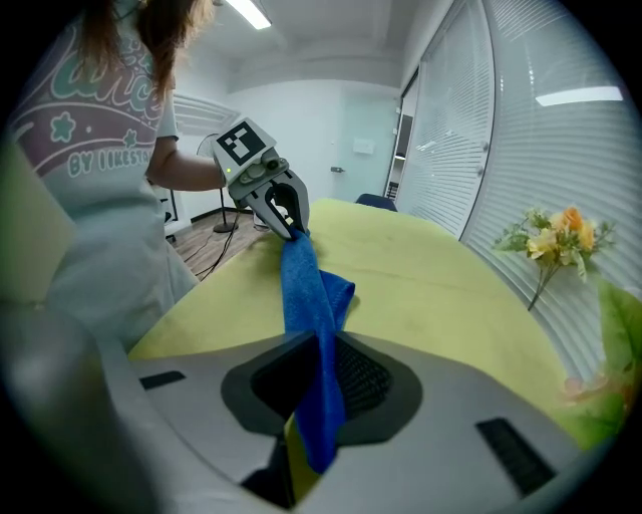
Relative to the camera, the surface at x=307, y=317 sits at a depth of 128 millimetres.
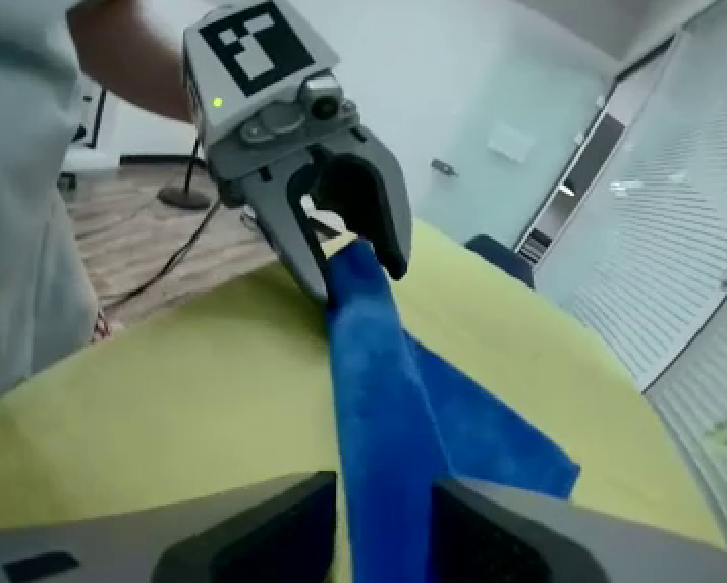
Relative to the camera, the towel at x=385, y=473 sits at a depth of 113 millimetres.
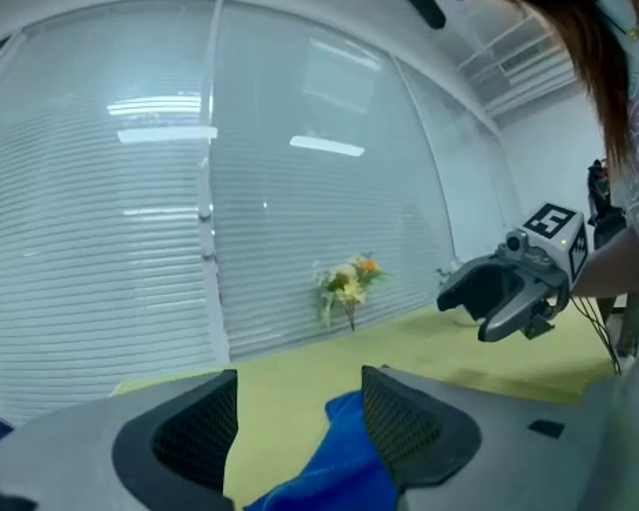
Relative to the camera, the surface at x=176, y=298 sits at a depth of 399 millimetres.
